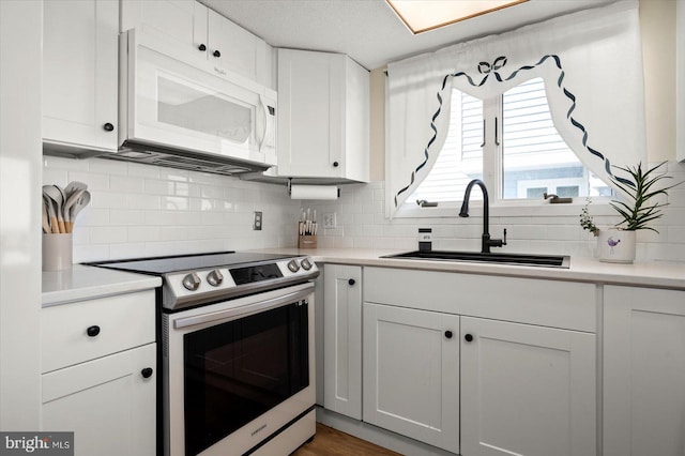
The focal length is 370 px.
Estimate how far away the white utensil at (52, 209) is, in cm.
147.5
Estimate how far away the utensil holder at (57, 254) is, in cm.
144.2
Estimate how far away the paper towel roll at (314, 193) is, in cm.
250.6
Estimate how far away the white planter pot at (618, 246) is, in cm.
166.8
